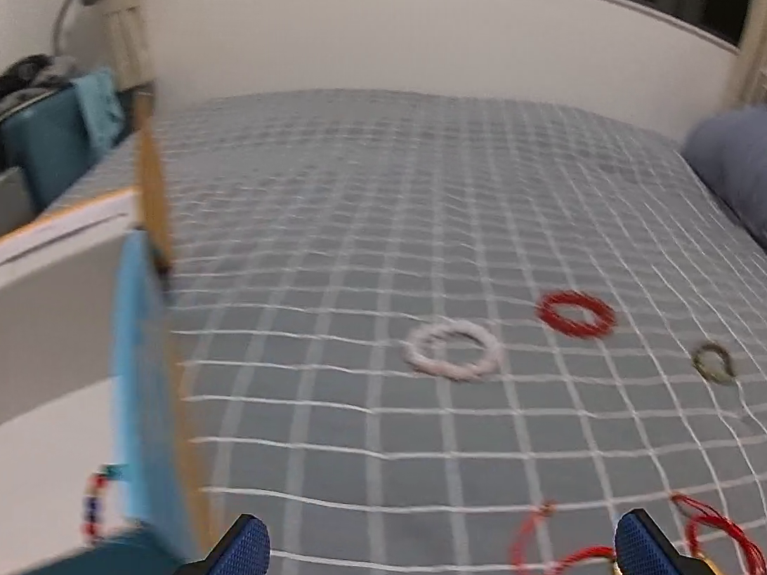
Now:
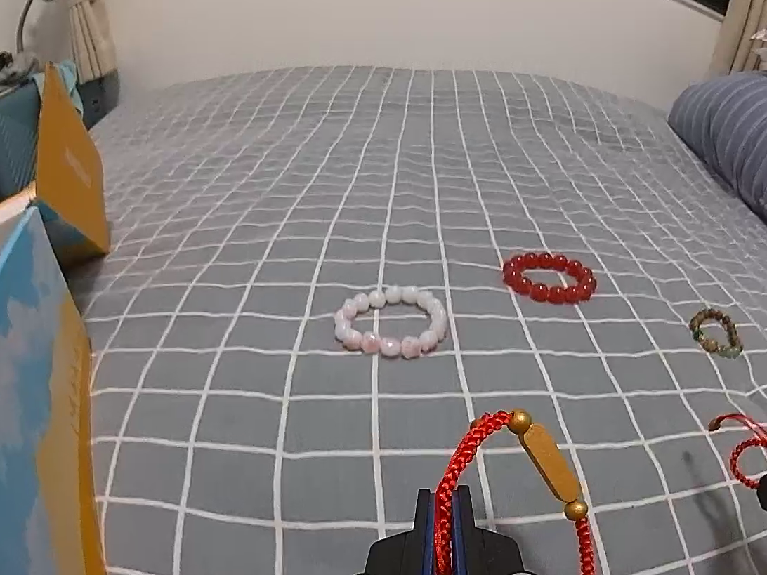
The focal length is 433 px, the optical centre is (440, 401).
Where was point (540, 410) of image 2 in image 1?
[573, 426]
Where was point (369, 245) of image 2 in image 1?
[424, 279]
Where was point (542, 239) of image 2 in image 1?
[569, 276]
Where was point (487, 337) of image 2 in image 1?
[528, 365]
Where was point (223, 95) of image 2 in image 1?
[262, 113]
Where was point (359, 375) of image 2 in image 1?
[428, 393]
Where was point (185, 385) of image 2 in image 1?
[281, 396]
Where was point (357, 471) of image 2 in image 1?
[435, 468]
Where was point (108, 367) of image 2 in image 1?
[205, 377]
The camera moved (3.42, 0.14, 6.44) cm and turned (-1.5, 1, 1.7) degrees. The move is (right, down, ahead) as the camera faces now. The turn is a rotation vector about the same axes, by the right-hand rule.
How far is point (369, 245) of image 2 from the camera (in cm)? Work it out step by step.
Same point in image 1: (424, 279)
Lens distortion: too large to triangulate
Depth ≈ 34.5 cm
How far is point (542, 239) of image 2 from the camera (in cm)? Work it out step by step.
Same point in image 1: (569, 276)
Lens distortion: too large to triangulate
Depth ≈ 39.1 cm
